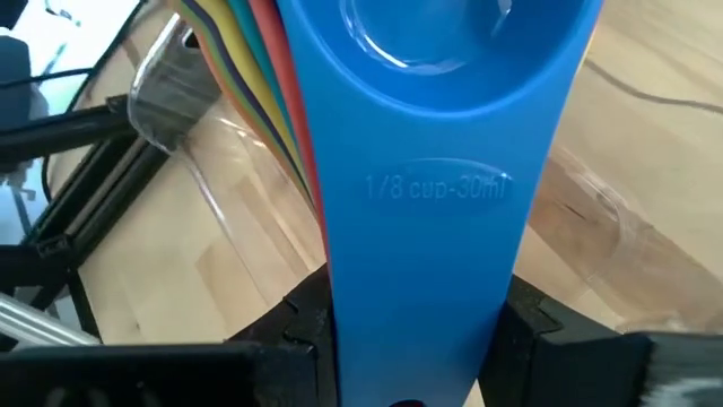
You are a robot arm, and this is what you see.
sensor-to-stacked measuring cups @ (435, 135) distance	59 mm
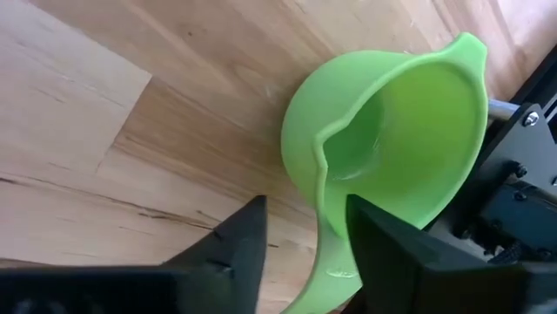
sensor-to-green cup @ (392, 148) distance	152 mm
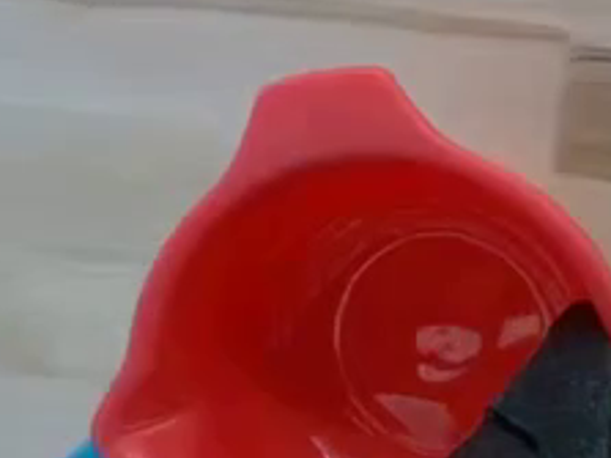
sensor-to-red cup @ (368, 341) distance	131 mm
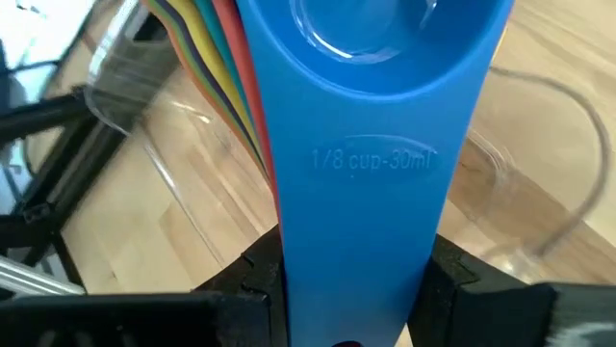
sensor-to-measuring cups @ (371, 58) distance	64 mm
